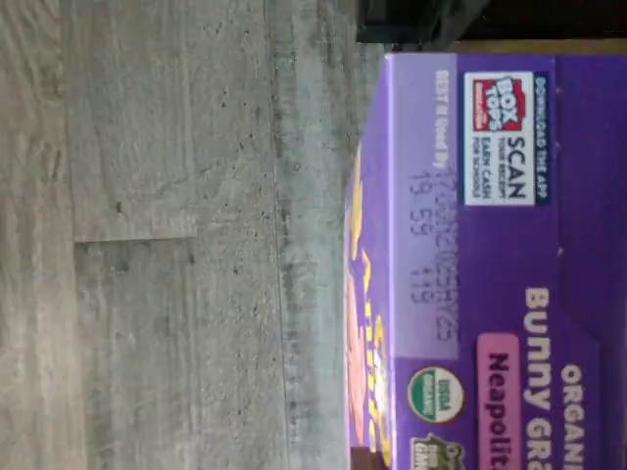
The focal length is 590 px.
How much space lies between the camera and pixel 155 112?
1.371 ft

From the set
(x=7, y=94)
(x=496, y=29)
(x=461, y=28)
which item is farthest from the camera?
(x=7, y=94)

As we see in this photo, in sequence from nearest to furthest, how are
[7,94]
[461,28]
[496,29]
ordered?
[461,28] < [496,29] < [7,94]

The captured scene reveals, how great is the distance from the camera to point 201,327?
423 millimetres

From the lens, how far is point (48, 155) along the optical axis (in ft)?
1.357

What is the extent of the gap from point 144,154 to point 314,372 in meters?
0.198

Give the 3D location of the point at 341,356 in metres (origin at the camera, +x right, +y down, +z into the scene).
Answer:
(0.014, 0.081, 0.432)

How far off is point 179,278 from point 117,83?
0.469ft

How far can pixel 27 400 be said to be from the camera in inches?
16.36

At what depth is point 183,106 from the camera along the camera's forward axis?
0.419 metres

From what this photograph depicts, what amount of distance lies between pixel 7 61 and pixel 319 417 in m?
0.333

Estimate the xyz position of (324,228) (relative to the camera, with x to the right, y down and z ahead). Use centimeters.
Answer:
(0.2, -1.3, 43.0)

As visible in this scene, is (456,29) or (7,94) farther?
(7,94)

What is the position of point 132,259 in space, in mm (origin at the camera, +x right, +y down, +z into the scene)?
(-134, 10, 419)

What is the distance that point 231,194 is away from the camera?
423mm

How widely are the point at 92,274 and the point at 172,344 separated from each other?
2.92 inches

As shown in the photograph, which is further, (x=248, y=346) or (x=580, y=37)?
(x=248, y=346)

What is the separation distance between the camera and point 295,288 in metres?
0.429

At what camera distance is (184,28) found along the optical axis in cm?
41.8

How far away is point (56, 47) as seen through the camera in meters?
0.412

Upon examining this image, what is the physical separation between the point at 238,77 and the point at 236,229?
10.8cm

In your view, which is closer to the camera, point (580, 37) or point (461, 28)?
point (461, 28)

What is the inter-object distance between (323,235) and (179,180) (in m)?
0.110
